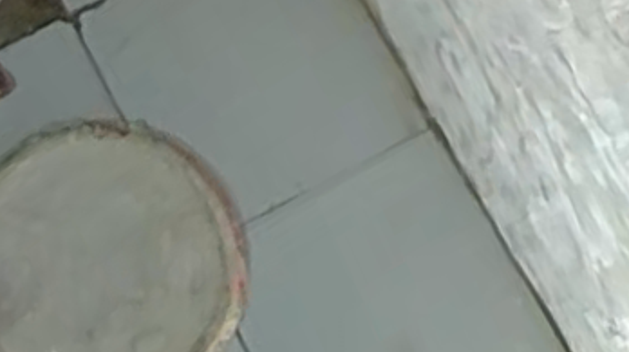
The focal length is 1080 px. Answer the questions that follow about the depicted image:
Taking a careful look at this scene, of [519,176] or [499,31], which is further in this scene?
[519,176]

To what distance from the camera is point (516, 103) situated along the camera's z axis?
2.974ft

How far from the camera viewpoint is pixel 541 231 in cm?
103.6

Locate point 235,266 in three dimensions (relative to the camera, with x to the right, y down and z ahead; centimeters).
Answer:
(-8.4, 9.7, 114.9)

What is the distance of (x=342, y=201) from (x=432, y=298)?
0.476 ft

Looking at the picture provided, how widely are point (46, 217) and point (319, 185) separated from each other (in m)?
0.30

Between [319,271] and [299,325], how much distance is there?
0.06 meters

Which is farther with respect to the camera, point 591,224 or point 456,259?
point 456,259

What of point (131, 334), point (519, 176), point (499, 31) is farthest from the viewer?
point (131, 334)

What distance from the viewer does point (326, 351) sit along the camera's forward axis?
45.71 inches

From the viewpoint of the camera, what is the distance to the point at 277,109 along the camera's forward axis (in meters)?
1.22

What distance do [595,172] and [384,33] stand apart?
427mm

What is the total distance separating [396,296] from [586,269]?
280 mm

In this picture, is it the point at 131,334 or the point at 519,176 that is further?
the point at 131,334

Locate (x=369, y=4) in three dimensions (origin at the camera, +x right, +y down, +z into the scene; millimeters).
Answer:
(60, -187, 1188)

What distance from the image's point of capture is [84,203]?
114.4 cm

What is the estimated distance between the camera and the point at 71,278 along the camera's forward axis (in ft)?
3.72

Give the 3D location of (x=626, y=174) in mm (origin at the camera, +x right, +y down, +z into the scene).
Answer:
(214, -1, 762)

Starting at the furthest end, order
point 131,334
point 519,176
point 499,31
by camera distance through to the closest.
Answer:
1. point 131,334
2. point 519,176
3. point 499,31

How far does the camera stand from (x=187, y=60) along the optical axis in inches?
47.69

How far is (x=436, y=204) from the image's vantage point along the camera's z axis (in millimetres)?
1206

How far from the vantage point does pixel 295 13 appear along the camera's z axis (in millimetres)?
1240

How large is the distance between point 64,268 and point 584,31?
0.64 m
